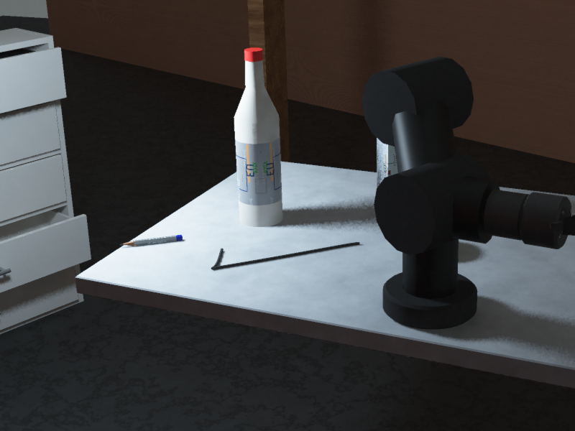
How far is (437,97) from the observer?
1320mm

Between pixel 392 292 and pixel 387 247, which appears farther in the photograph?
pixel 387 247

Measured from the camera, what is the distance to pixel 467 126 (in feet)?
14.025

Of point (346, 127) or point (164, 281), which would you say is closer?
point (164, 281)

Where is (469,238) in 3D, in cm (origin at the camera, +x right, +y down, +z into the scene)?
(21.6, 2.8, 121.5)

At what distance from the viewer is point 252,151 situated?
172.0 centimetres

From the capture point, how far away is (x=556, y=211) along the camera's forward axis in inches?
45.37

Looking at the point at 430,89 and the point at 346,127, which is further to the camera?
the point at 346,127

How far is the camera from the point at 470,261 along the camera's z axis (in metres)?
1.606

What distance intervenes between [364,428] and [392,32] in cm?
248.5

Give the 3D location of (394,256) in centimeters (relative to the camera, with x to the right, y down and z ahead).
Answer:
(17.1, 6.5, 163.4)

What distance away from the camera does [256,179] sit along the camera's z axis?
1737 millimetres

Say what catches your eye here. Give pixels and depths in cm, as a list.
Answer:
- pencil [154,241]: 171.0 cm

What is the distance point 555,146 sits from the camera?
13.122 ft

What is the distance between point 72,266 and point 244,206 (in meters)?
1.141

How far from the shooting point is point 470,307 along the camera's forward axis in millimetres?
1407

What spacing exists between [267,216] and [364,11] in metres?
2.899

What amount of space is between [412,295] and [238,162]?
0.464m
